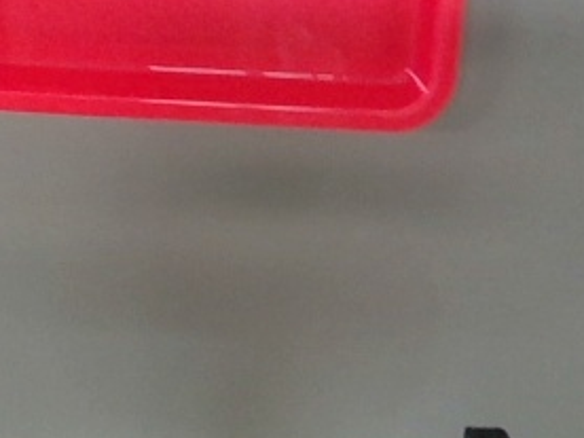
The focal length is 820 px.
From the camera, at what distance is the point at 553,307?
576 mm

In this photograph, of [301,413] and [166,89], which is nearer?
[166,89]

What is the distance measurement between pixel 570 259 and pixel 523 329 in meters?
0.061

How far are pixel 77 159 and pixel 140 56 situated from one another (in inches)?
3.48

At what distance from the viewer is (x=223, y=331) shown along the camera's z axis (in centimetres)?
60.5

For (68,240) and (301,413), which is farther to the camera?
(301,413)

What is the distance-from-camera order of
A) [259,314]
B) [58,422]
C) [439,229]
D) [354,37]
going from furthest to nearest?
[58,422], [259,314], [439,229], [354,37]

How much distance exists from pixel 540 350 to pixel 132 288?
0.959ft

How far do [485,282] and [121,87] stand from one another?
0.277 meters

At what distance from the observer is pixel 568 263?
0.560m

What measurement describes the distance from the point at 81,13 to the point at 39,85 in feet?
0.175

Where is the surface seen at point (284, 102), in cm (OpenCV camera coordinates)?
(-0.5, -7.2, 50.2)

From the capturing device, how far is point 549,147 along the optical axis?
52.6 centimetres

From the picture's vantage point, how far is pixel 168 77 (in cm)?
51.8

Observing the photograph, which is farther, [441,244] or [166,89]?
[441,244]

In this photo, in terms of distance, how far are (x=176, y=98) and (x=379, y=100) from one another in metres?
0.126

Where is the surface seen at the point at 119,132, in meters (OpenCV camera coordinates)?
(-0.115, -0.059, 0.543)

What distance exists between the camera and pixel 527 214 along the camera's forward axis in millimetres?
547

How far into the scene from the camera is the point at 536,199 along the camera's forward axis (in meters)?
0.542

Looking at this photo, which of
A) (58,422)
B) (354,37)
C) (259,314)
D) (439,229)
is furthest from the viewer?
(58,422)

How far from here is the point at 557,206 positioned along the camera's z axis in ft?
1.782

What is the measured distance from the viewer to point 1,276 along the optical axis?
59.9 centimetres

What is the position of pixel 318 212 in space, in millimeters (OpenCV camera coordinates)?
(18, -5, 558)
